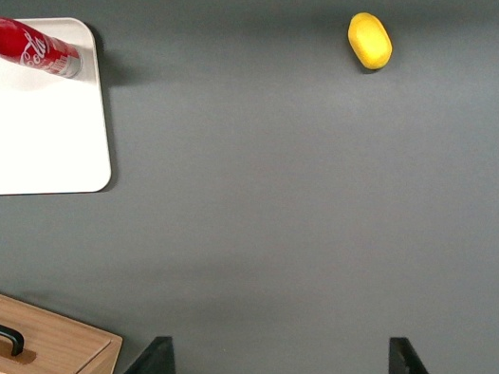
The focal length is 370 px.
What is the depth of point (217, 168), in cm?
61.2
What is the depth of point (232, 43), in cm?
57.4
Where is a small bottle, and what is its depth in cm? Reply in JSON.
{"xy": [18, 43], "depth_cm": 45.7}
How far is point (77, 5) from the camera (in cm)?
56.1
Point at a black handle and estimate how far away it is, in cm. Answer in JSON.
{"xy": [4, 331], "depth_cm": 52.2}
